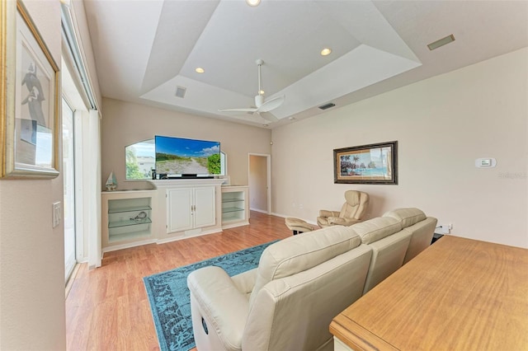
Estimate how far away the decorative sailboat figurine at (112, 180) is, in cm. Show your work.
Endpoints: (111, 171), (111, 191)
True size ~ 36.2 cm
Size in the image = 191 - 171 = 20 px
Focal length ~ 190 px
Distance = focal length * true size / size in the image = 190 * 36.2 / 20 = 343.9 cm
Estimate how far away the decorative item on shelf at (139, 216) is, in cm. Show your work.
Endpoints: (130, 220), (144, 211)
True size ~ 33.1 cm
Size in the image = sqrt((144 - 130)**2 + (220 - 211)**2) = 17 px
Distance = focal length * true size / size in the image = 190 * 33.1 / 17 = 369.9 cm
